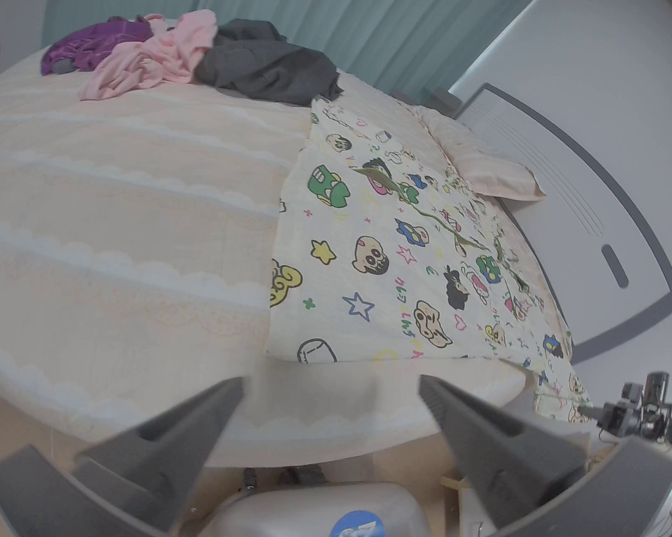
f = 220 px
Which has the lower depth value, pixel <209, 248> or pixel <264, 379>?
That's pixel <264, 379>.

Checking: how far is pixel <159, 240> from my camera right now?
Its depth is about 11.2 centimeters.

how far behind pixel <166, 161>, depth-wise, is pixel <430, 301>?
Pixel <430, 301> is 6.2 centimeters farther back.

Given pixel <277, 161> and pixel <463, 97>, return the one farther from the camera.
pixel <463, 97>

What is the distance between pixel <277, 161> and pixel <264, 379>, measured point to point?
I get 20.1 centimeters.

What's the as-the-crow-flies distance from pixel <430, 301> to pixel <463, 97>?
My estimate is 167.1 centimeters.

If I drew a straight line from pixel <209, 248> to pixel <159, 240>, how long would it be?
Approximately 3.3 centimeters.

